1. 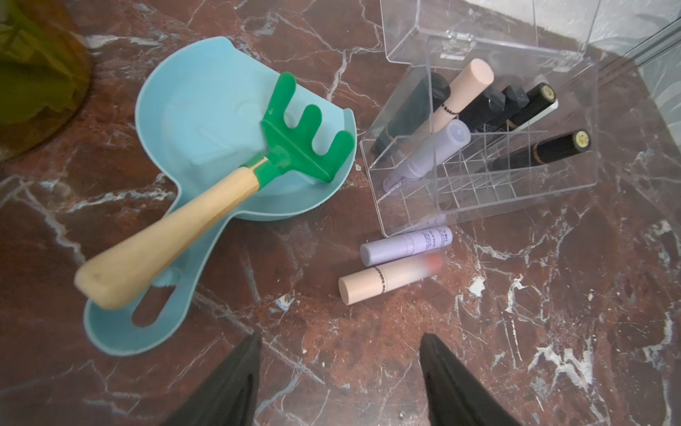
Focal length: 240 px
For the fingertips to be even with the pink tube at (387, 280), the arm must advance 0.071 m.
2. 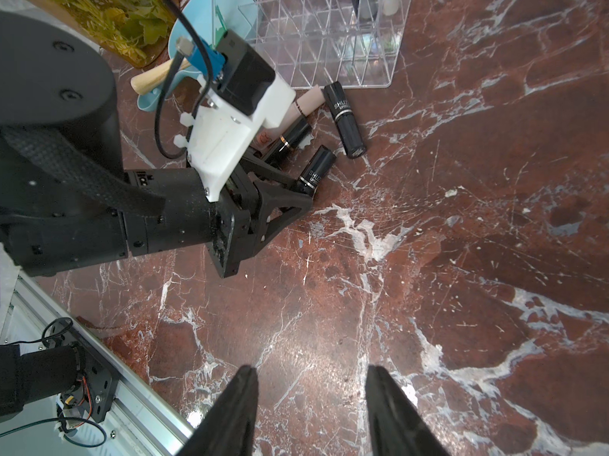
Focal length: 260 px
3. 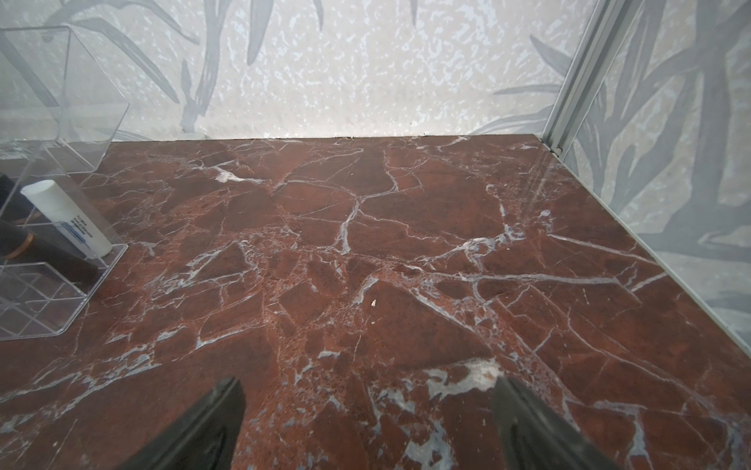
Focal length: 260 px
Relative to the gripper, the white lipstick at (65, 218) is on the left.
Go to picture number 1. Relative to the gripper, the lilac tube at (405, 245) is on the right.
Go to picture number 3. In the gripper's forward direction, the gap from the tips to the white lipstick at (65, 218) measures 0.132 m.
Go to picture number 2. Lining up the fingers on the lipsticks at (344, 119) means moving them 0.031 m right and 0.066 m up.
